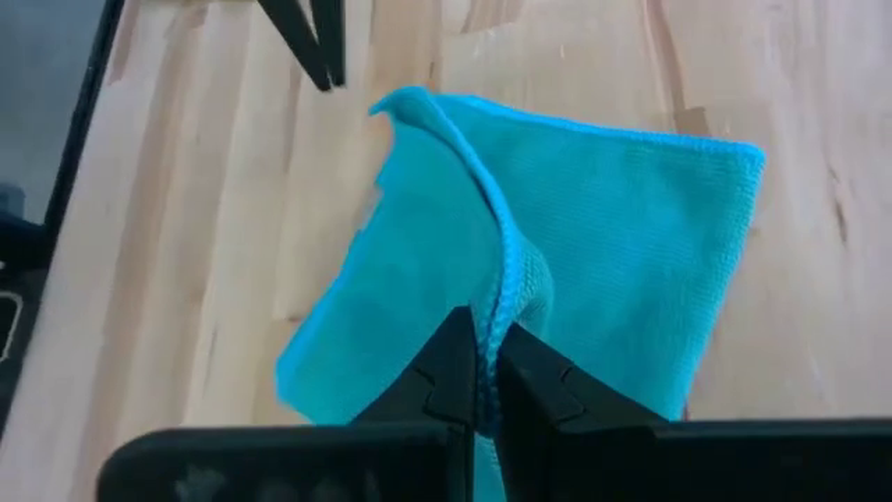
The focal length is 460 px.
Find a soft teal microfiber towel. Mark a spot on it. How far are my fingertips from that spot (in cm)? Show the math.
Where the fingertips would meet: pixel (487, 326), depth ~ 10.9 cm
Soft teal microfiber towel: pixel (565, 223), depth ~ 17.7 cm
Ahead = object depth - fingertip depth = 17.7 - 10.9 = 6.8 cm
Right of the fingertips ~ 3.7 cm
Down from the fingertips ~ -2.8 cm
Distance = sqrt(ahead**2 + right**2 + down**2) = sqrt(6.8**2 + 3.7**2 + (-2.8)**2) = 8.2 cm
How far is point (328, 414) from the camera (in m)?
0.189
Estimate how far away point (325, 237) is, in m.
0.222
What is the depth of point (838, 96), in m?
0.160
